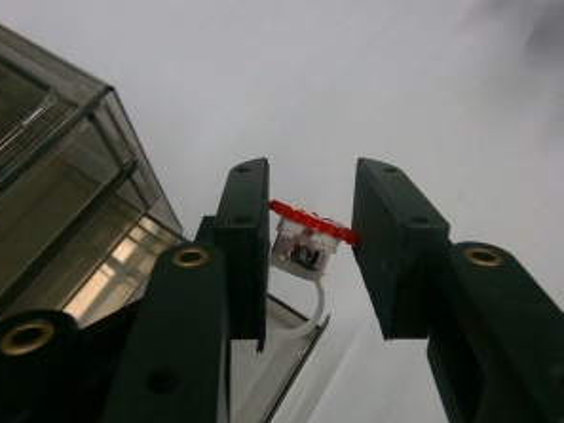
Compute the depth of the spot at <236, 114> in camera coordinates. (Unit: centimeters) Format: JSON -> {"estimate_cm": 24.2}
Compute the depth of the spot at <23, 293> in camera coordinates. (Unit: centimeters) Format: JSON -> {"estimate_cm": 12.9}
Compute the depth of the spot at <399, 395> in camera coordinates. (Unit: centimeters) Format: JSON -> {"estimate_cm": 17.7}
